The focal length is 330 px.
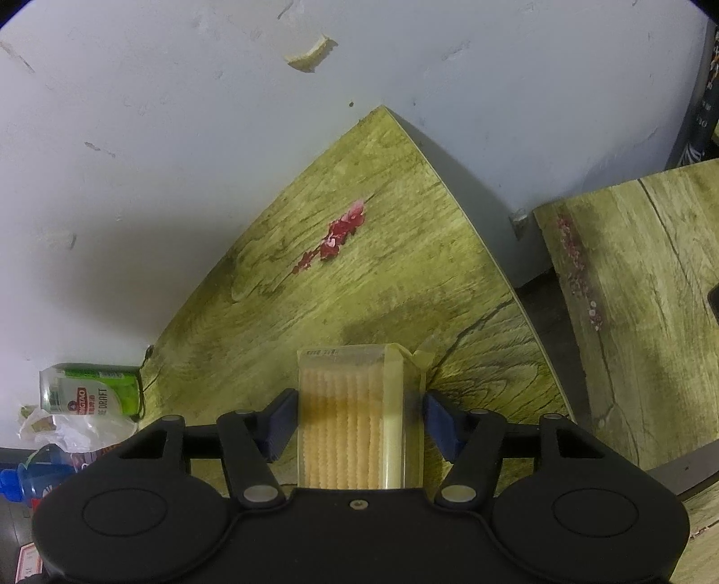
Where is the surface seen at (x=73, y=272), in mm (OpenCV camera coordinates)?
(-264, -38, 222)

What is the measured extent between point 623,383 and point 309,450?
16.41 inches

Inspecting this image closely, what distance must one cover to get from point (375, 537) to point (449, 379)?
0.404 feet

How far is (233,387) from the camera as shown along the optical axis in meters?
0.265

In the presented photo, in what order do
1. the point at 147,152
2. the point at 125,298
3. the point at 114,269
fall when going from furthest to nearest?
the point at 125,298 > the point at 114,269 > the point at 147,152

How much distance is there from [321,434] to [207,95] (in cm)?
19.9

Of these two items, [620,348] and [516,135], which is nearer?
[516,135]

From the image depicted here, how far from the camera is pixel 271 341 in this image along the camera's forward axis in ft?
0.792

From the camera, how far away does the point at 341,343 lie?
203 millimetres

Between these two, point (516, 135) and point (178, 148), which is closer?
point (178, 148)

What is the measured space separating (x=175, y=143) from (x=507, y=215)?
1.326 ft

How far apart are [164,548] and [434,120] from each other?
0.959 ft

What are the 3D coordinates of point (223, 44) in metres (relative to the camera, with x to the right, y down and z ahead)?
(-0.077, -0.151, 0.130)

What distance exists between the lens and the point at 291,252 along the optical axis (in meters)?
0.241

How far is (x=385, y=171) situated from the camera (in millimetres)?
200

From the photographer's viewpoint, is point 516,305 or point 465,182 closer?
point 516,305

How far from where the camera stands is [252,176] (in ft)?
0.756

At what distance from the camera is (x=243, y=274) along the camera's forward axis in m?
0.274

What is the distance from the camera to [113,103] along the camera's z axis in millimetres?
128

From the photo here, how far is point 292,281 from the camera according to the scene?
0.775 feet

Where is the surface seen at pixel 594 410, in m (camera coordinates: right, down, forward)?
(0.306, 0.126, 0.352)

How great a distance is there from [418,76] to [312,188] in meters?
0.117

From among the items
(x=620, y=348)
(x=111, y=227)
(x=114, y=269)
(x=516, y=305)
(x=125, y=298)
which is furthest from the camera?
(x=620, y=348)
